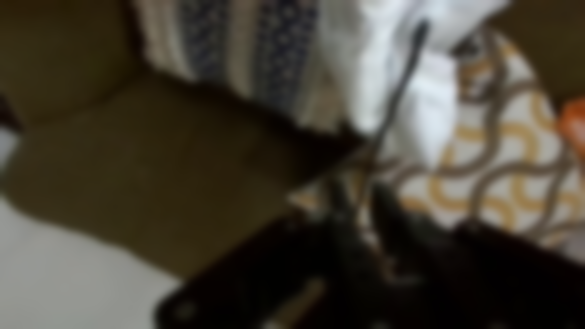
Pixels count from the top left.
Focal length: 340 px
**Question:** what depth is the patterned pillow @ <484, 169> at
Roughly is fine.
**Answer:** 536 millimetres

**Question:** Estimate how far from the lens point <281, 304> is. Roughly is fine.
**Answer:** 116 millimetres

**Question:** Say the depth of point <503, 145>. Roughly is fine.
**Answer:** 524 millimetres

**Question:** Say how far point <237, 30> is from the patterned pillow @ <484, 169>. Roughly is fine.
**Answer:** 448 millimetres

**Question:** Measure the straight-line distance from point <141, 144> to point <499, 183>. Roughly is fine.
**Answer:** 747 millimetres

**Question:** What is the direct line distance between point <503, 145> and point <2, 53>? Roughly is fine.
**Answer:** 915 millimetres

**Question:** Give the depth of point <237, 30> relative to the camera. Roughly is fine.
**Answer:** 526 millimetres

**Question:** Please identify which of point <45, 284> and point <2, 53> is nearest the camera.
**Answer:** Point <2, 53>

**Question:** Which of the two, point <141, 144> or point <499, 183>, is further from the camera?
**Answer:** Point <141, 144>

